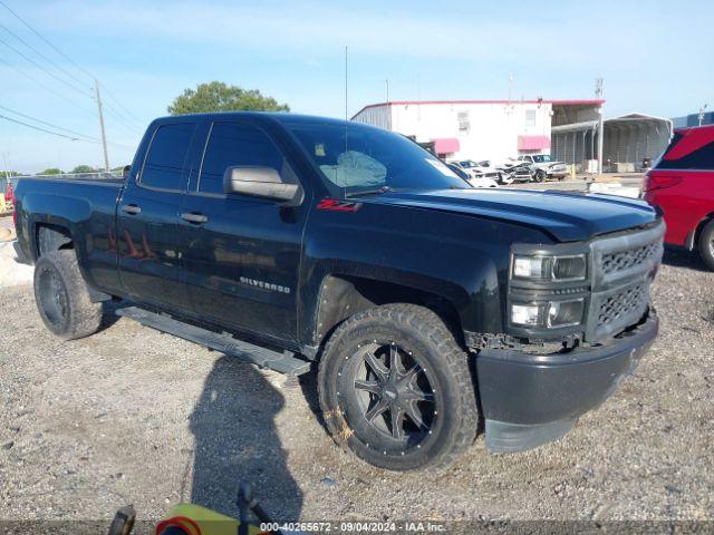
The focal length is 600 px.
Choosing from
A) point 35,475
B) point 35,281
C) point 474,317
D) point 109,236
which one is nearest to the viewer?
point 474,317

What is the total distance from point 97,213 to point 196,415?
6.31ft

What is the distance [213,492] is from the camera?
3.01m

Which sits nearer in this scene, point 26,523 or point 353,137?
point 26,523

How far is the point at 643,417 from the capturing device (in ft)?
12.0

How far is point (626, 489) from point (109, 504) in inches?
99.3

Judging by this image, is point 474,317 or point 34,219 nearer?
point 474,317

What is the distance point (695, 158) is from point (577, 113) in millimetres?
53540

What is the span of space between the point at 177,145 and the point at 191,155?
230mm

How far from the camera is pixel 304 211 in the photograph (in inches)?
132

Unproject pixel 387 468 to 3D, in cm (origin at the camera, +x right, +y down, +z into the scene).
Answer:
(16, 104, 310)

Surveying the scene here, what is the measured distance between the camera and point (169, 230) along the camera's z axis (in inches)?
162

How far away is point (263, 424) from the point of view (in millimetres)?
3756

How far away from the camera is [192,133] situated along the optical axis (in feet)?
14.0

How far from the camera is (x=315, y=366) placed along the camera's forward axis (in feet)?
15.3

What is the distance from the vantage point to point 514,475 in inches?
123

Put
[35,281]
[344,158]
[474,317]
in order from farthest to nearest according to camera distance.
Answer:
[35,281] → [344,158] → [474,317]

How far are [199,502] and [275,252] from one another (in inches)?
53.9

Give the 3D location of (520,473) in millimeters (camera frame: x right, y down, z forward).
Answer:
(855, 1077, 3146)

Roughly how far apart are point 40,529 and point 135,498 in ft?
1.38

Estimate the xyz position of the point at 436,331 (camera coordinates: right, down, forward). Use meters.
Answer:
(0.39, 0.31, 2.92)

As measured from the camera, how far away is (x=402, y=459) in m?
3.05
